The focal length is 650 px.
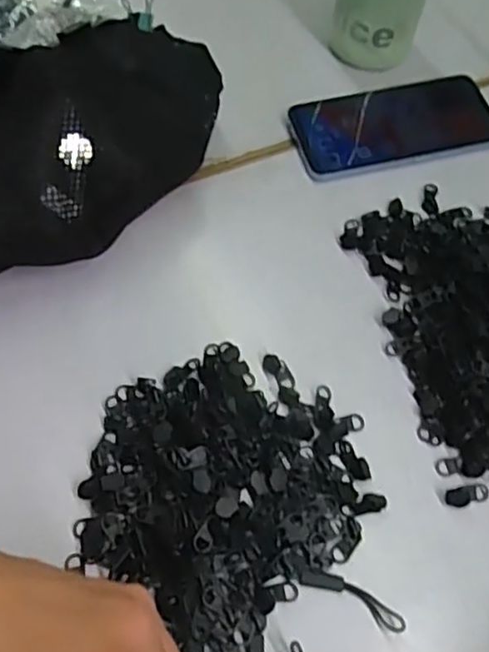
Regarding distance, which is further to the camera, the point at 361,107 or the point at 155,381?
the point at 361,107

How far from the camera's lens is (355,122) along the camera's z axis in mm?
502

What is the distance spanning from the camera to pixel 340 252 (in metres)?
0.465

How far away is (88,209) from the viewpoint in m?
0.403

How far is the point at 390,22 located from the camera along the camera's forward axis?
52.0 cm

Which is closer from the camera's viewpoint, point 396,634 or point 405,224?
point 396,634

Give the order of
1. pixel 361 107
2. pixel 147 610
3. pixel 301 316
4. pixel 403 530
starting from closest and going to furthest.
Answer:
pixel 147 610 → pixel 403 530 → pixel 301 316 → pixel 361 107

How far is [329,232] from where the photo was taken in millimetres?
470

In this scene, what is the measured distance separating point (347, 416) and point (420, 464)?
1.99 inches

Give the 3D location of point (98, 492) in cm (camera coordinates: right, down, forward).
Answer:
(-8.4, 9.5, 37.7)

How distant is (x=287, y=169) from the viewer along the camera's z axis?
493 mm

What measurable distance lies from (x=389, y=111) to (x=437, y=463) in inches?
10.92

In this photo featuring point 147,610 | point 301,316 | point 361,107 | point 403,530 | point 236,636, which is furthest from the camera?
point 361,107

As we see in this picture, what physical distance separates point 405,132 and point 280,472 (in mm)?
286

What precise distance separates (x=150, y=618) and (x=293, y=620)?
0.416 ft

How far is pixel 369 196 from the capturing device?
0.484 meters

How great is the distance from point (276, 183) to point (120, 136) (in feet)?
0.427

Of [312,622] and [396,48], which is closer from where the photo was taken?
[312,622]

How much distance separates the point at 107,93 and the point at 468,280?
26.8cm

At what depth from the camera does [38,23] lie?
1.499 feet

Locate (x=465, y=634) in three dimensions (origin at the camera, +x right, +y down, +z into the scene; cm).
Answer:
(11.7, 16.3, 36.3)

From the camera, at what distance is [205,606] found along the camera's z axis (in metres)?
0.353

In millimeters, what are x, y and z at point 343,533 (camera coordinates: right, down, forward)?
(56, 117, 380)
